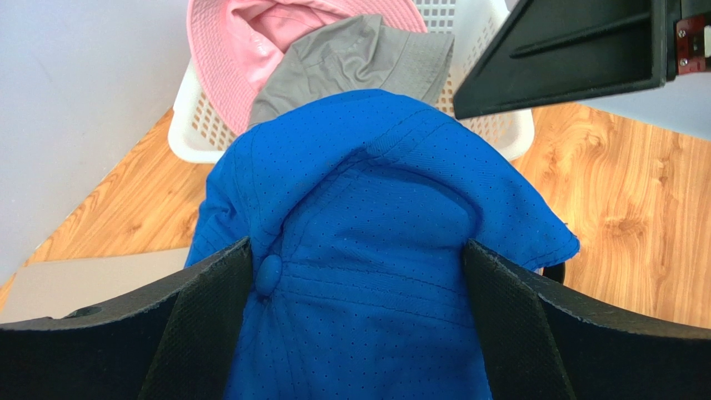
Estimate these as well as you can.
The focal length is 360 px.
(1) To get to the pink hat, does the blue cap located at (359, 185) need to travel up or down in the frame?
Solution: Up
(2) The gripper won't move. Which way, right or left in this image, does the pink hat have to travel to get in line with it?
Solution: Right
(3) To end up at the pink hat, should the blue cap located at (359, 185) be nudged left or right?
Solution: Left
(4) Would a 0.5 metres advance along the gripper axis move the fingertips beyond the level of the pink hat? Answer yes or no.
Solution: Yes
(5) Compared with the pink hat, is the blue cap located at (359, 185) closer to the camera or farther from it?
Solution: Closer
